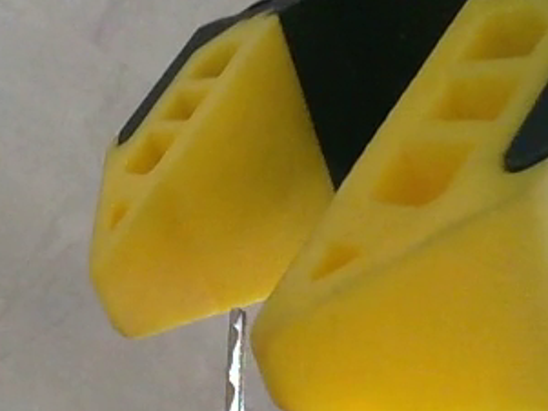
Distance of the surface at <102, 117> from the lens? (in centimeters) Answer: Roughly 43.3 cm
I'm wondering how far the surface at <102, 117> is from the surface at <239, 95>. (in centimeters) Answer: Roughly 31.8 cm
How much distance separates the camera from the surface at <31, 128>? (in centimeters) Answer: Roughly 39.1 cm
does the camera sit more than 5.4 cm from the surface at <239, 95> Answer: Yes
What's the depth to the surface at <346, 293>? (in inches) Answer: Roughly 3.2 in
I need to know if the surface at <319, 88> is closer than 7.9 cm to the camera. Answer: No
